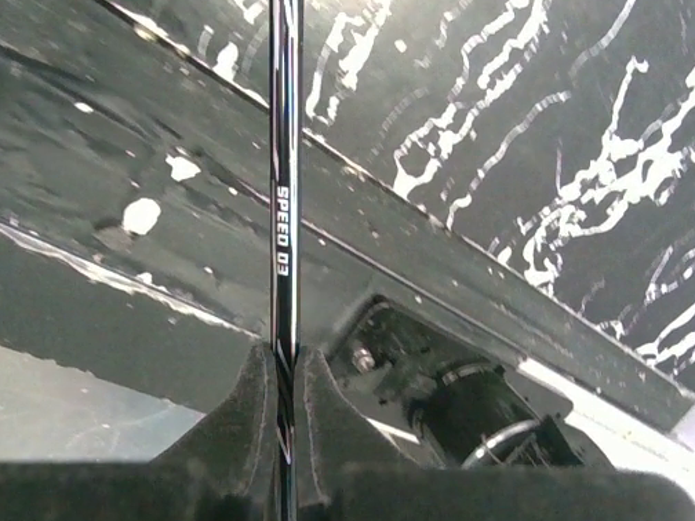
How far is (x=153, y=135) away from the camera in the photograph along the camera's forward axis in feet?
0.809

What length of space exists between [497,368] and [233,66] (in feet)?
0.785

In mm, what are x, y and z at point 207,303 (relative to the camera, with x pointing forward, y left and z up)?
(291, 70, -22)

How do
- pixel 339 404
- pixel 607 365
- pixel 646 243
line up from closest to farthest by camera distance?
pixel 339 404
pixel 646 243
pixel 607 365

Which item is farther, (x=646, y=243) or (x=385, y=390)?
(x=646, y=243)

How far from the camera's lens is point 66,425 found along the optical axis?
293mm

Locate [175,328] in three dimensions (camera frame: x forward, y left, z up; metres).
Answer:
(0.290, 0.086, -0.034)

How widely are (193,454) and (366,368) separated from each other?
0.896ft

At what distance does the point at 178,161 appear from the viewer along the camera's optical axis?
0.255 meters

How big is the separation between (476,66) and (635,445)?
36.3 centimetres

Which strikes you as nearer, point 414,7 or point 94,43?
point 94,43

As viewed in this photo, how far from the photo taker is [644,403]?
0.474 metres

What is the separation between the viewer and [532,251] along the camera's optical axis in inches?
13.90

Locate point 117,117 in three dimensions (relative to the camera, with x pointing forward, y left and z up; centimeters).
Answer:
(23.8, 9.4, 5.8)

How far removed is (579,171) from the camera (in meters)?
0.337

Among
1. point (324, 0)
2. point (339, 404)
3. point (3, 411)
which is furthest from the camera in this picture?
point (3, 411)

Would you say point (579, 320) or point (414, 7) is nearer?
point (414, 7)

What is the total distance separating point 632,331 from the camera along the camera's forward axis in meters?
0.422

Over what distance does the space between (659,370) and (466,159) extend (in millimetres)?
262

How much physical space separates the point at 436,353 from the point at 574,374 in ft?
0.416

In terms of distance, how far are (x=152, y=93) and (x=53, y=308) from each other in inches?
4.22

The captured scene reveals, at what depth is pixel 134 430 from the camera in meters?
0.309

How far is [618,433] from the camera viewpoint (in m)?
0.480
